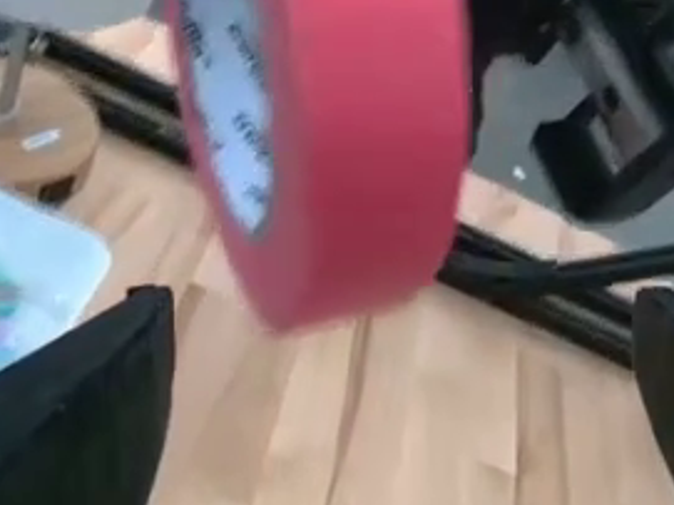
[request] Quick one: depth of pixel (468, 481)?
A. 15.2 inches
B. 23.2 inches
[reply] B
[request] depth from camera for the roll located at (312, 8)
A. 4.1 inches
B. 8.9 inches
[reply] A
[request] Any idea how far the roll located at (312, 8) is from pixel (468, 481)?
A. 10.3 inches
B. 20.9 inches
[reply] B
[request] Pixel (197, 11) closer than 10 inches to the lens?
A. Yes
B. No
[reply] A
